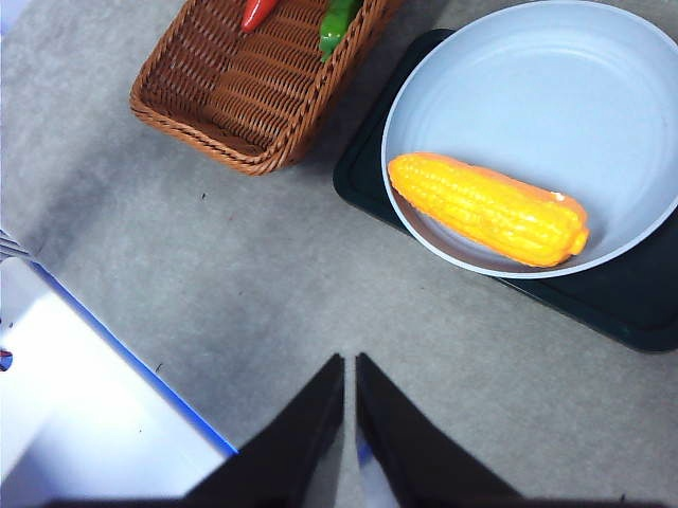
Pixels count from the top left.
Who's closer to the camera, the corn near (487,207) or the plate near (551,95)? The corn.
How far back from the lens is the basket near (249,95) (inches)? 17.6 in.
Could you tell me how far apart the spot at pixel (328,194) and the basket near (249,95) really are (inches)? 5.3 in.
Camera distance of the spot at pixel (47,240) (inches)? 20.1 in.
